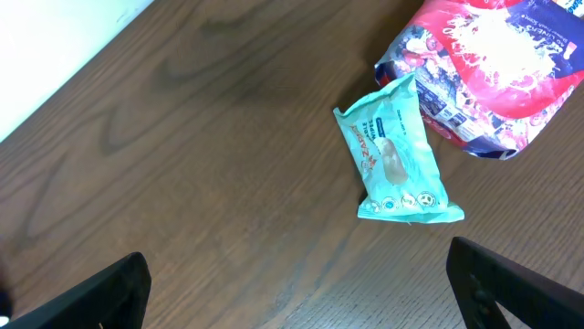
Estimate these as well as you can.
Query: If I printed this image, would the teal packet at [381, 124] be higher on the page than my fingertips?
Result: Yes.
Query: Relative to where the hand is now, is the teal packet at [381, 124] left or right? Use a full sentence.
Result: The teal packet at [381, 124] is positioned to the gripper's right.
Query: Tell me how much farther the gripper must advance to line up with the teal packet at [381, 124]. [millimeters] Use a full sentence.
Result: The approach-axis offset between the TCP and the teal packet at [381, 124] is 170 mm.
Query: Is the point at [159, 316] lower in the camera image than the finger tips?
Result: Yes.
